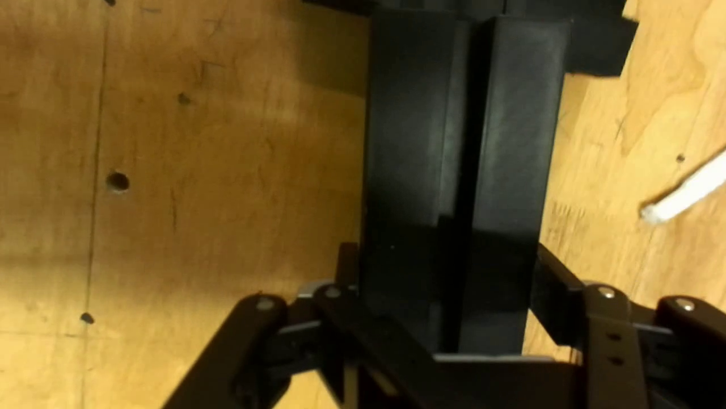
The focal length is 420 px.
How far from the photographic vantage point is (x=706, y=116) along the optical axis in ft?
0.790

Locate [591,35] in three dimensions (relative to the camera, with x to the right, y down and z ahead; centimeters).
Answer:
(10.4, -7.9, 19.1)

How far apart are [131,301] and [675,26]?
0.316 metres

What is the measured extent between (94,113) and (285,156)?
83 millimetres

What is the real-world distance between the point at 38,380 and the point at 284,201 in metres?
0.150

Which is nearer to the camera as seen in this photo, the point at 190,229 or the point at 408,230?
the point at 408,230

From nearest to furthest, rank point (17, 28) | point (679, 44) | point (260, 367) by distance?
1. point (260, 367)
2. point (17, 28)
3. point (679, 44)

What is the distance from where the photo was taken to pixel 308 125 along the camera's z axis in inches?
7.83

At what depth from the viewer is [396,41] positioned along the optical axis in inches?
5.11

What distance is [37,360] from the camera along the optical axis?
0.203m

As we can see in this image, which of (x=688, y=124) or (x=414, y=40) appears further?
(x=688, y=124)

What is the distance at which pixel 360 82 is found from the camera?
19.8 cm

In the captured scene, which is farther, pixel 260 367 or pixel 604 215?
pixel 604 215

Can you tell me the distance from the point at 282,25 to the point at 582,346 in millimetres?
169

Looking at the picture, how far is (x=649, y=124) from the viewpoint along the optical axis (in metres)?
0.235

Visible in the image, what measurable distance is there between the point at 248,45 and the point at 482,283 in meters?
0.142

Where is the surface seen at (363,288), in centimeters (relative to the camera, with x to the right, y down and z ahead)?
(0.0, 2.9, 14.7)

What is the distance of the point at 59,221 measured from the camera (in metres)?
0.189

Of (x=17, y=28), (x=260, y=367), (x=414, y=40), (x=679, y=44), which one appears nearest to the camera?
(x=260, y=367)

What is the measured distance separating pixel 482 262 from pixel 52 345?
0.678ft

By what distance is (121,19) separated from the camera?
173 millimetres

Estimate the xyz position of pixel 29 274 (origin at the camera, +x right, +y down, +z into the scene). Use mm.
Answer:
(-155, 31, 192)

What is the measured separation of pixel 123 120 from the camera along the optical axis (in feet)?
0.601
